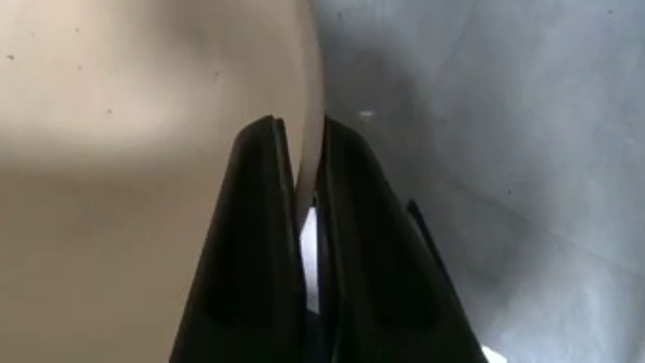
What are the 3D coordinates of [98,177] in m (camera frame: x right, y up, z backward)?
(-0.065, 0.001, -0.179)

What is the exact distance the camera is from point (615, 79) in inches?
24.83

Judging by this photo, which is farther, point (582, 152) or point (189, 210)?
point (582, 152)

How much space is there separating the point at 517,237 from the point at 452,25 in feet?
0.728

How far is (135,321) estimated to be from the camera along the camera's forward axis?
153 millimetres

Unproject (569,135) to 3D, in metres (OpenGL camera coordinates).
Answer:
(0.236, 0.046, -0.645)

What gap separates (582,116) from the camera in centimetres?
64.0

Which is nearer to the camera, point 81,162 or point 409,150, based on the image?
point 81,162

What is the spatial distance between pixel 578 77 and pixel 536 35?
0.057m

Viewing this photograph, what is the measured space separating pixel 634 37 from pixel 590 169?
130 mm

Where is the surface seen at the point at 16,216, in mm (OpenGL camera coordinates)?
(-88, -10, -175)

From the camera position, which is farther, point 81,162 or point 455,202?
point 455,202

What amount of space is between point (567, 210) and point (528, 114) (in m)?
0.102

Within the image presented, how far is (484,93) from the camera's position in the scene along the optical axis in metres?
0.650

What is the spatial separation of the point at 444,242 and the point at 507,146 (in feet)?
0.383

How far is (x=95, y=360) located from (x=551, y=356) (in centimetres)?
62.1

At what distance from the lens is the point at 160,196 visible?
0.171 m

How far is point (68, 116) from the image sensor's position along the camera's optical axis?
0.594 feet

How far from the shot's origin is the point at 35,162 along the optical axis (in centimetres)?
18.1

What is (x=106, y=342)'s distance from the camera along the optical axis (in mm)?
151

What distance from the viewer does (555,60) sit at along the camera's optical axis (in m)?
0.635
